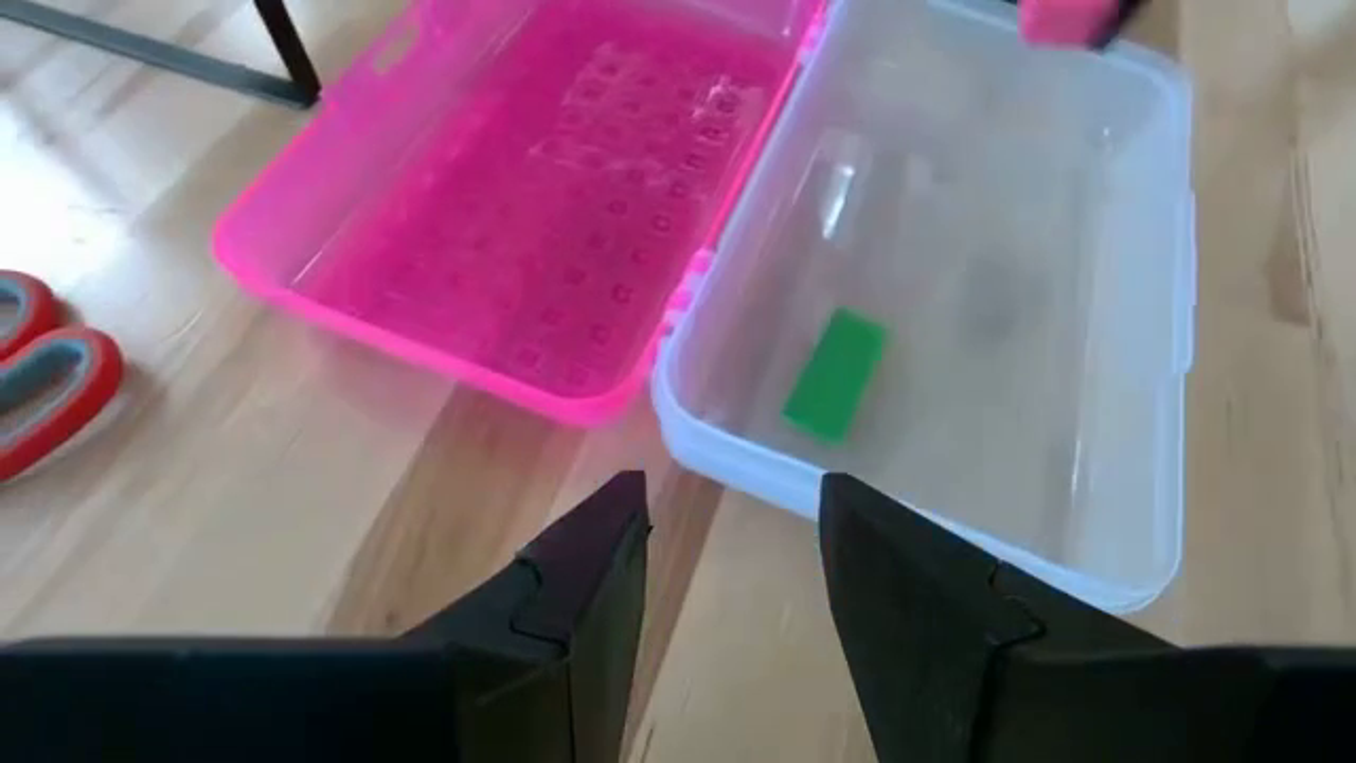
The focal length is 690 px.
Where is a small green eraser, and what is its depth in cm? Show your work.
Position in the image: (831, 384)
Endpoints: (811, 362), (864, 389)
Span in the image = sqrt((864 - 811)^2 + (389 - 362)^2) = 59 px
Physical span: about 1.8 cm
Distance = focal length * physical span / span in the image = 690 * 1.8 / 59 = 21.1 cm
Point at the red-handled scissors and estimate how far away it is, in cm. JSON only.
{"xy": [58, 361], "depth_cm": 19.8}
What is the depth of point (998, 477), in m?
0.205
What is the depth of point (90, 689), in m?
0.035
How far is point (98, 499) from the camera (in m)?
0.187
